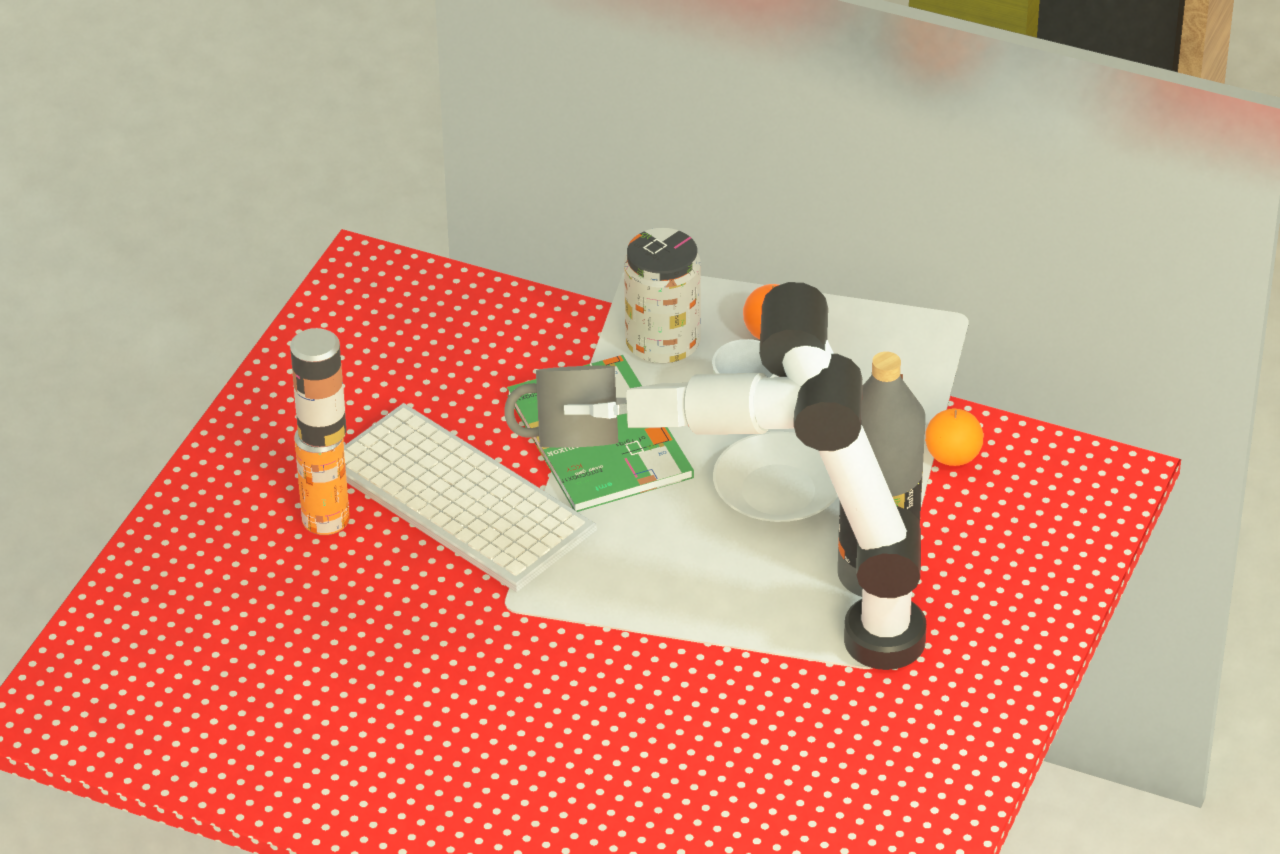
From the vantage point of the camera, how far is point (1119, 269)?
4801mm

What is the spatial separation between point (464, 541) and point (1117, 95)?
36.55 inches

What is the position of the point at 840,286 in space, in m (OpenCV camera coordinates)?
(0.251, -0.176, 5.003)

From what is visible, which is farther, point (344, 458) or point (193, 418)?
point (193, 418)

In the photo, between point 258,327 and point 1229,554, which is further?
point 258,327

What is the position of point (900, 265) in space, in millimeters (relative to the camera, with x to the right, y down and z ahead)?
(322, -199, 4939)

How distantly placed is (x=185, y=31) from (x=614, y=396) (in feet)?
8.85

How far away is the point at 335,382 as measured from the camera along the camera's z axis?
4.31 meters

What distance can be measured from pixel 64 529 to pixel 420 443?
4.449ft

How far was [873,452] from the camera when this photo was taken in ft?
13.87

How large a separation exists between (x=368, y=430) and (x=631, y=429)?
30.0 centimetres

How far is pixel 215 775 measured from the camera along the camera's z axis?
4197 millimetres

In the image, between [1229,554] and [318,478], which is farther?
[1229,554]

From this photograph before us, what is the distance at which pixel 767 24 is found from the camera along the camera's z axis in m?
4.78

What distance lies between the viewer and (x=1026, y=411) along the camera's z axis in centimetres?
501.2

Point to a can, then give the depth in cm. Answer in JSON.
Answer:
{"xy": [322, 487], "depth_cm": 440.4}

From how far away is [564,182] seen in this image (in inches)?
199.98

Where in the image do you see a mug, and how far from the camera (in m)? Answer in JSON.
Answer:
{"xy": [561, 394], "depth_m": 4.081}

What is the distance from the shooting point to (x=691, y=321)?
462.9 cm
